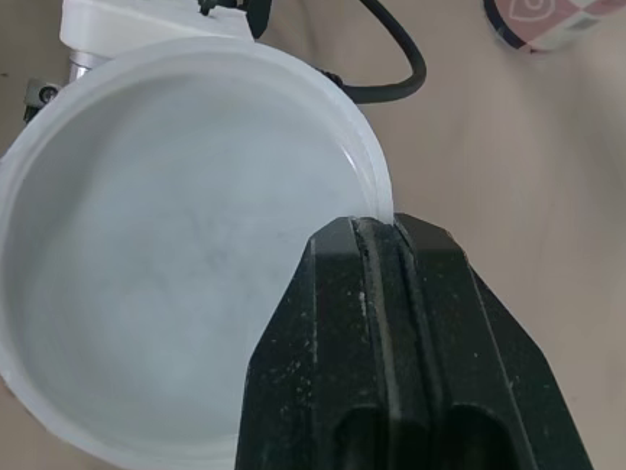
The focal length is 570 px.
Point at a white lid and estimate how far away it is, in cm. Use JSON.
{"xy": [148, 214], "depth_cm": 10.4}
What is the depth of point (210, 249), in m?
0.107
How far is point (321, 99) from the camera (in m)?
0.100
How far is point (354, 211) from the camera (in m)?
0.105
